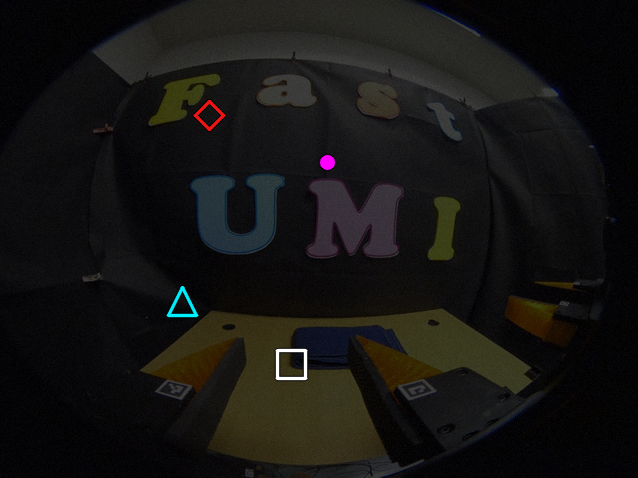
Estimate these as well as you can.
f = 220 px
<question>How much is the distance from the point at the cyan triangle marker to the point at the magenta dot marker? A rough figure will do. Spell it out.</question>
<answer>eighty-seven centimetres</answer>
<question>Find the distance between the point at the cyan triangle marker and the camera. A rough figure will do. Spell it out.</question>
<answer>seventy-five centimetres</answer>
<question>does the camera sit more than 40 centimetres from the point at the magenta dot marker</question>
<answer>yes</answer>
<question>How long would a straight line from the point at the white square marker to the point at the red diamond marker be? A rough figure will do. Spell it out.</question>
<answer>one hundred five centimetres</answer>
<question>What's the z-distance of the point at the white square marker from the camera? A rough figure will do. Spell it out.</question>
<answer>fifty-four centimetres</answer>
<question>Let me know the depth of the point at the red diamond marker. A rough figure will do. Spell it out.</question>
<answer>sixty-one centimetres</answer>
